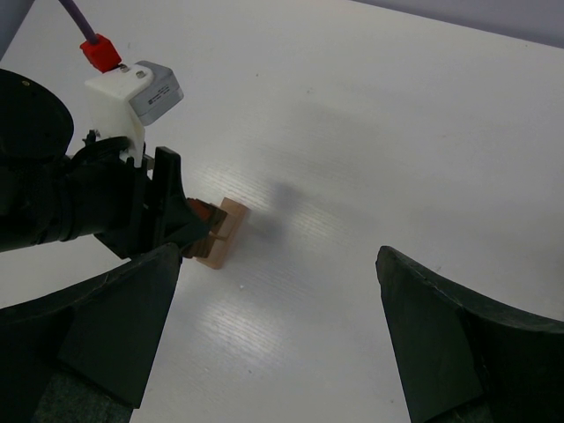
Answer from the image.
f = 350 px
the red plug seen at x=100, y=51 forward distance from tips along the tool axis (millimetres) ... 157
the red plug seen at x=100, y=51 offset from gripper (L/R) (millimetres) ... left 129
